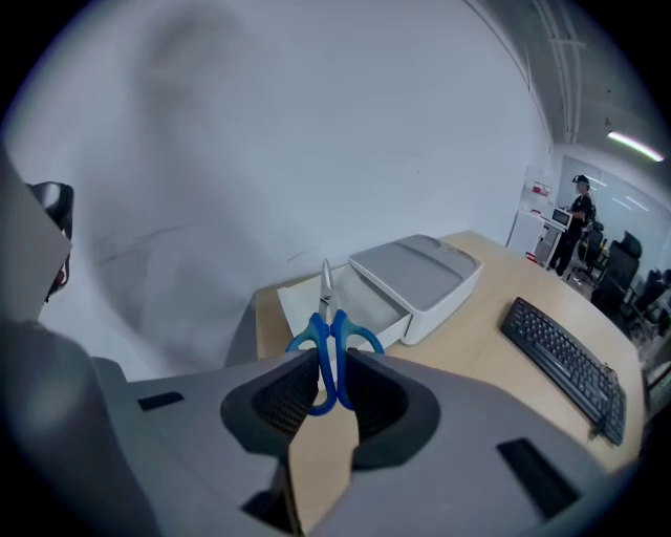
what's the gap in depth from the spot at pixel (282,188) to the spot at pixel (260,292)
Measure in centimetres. 7.5 centimetres.
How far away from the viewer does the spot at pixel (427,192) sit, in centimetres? 45.1 centimetres.
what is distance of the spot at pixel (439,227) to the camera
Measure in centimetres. 55.6 centimetres.
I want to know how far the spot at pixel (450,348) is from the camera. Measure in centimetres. 21.5 centimetres.
